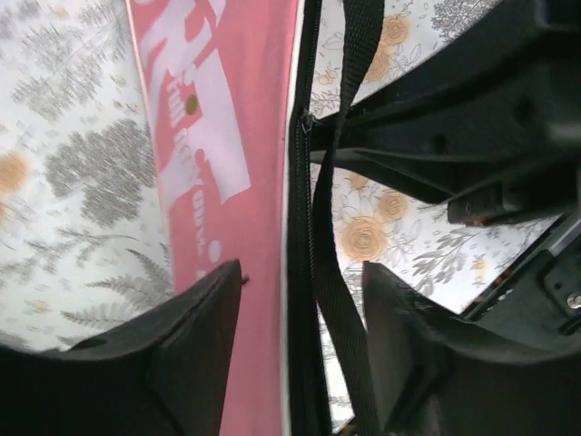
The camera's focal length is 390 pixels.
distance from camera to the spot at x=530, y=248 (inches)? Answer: 14 inches.
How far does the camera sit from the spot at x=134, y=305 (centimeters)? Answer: 33 centimeters.
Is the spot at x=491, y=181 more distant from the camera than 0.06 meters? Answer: Yes.
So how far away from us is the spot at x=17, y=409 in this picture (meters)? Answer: 0.04 meters.
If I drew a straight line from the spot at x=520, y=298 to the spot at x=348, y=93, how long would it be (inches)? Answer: 12 inches.
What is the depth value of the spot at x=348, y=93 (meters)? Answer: 0.16 meters.
